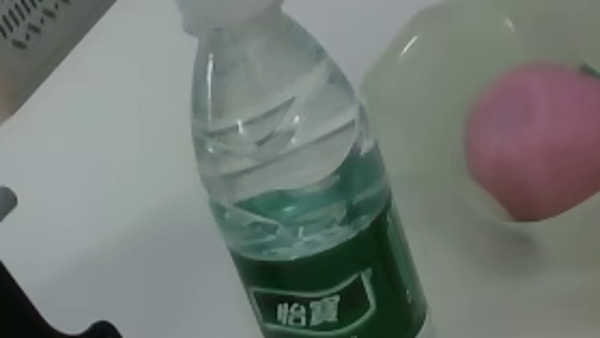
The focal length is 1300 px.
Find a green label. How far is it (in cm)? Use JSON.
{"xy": [334, 306], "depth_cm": 43.1}
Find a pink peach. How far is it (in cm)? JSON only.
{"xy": [551, 143], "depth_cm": 49.0}
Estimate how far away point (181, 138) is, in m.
0.689
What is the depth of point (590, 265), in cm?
49.4
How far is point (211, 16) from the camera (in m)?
0.392
